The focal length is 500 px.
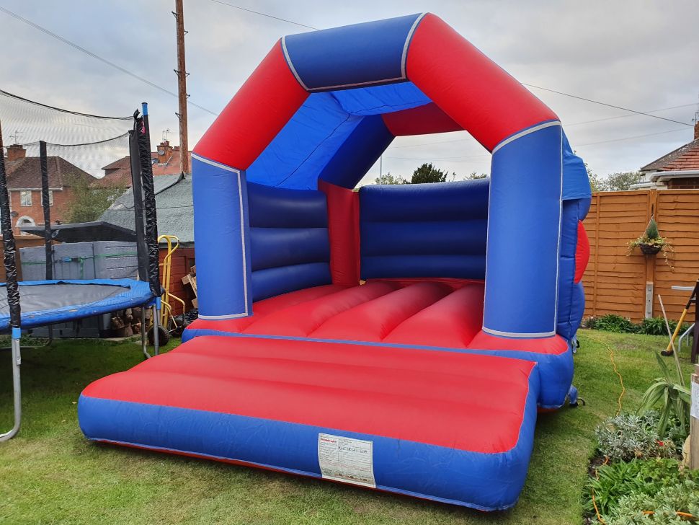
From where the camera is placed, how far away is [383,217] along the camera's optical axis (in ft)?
13.5

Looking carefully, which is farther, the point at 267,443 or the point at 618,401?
the point at 618,401

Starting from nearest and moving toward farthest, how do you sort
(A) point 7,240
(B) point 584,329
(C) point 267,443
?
(C) point 267,443
(A) point 7,240
(B) point 584,329

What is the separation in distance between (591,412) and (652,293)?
285cm

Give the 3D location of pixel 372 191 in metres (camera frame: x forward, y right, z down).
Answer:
(4.13, 0.19, -0.59)

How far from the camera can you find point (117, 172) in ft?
10.4

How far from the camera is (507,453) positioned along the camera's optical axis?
1.44 meters

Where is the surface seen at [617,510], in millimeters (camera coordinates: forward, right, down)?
(1449, 777, 717)

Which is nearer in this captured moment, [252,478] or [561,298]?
[252,478]

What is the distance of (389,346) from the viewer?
2348 mm

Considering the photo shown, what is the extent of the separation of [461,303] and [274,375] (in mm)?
1326

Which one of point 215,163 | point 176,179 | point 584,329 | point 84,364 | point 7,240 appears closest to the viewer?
point 7,240

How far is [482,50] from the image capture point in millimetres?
2404

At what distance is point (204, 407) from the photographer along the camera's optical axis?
5.95ft

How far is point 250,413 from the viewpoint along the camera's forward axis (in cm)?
175

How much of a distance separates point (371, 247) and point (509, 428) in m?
2.76

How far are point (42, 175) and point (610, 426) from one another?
10.8ft

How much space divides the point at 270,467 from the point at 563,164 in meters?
1.79

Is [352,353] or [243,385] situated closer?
[243,385]

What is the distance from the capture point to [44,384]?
292cm

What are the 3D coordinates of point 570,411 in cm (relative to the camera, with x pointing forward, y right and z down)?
(255, 112, 76)

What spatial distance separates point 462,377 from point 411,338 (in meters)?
0.49

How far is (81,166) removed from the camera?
307 cm
